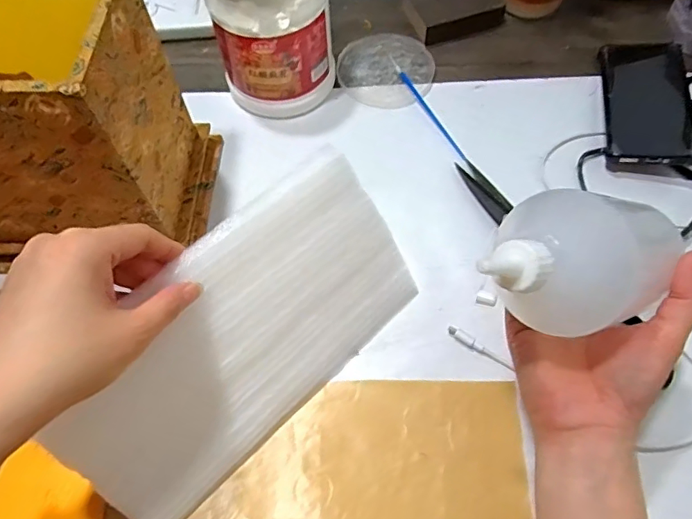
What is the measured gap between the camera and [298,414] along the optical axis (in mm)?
401

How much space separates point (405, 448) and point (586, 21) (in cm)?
51.6

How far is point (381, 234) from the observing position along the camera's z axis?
1.354 feet

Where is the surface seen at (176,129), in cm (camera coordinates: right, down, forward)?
(-14.4, -11.1, 44.6)

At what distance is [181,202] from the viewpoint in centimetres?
45.7

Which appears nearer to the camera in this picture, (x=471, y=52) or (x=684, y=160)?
(x=684, y=160)

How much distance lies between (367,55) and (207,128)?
7.85 inches

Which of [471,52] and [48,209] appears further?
[471,52]

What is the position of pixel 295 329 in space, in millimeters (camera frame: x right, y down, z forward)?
(-38, 52, 389)

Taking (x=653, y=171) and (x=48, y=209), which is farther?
(x=653, y=171)

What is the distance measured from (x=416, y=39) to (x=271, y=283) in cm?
36.5

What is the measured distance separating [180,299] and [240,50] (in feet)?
0.885

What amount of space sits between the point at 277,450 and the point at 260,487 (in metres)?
0.027

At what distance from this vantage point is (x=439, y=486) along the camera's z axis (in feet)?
1.234

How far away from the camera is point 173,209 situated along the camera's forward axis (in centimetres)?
43.8

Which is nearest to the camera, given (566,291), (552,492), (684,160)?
(566,291)

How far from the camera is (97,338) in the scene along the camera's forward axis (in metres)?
0.256

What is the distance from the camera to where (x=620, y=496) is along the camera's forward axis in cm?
28.8

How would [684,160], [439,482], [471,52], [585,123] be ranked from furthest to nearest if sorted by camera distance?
[471,52] → [585,123] → [684,160] → [439,482]

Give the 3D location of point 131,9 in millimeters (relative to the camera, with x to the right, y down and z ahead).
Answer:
(-146, -171, 358)

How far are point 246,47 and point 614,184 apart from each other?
363 mm

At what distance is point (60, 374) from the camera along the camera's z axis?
0.804 ft

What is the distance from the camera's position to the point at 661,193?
0.480m
